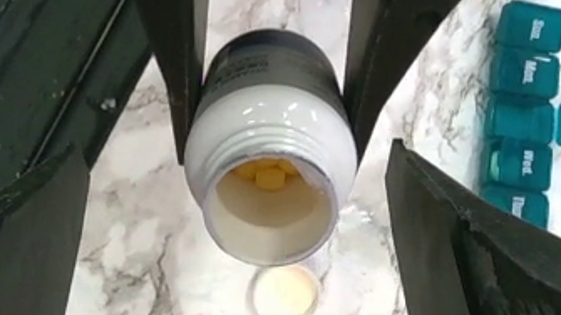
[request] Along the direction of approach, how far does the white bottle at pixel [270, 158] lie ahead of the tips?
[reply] 0.012 meters.
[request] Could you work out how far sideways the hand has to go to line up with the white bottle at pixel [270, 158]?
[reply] Right: 0.008 meters.
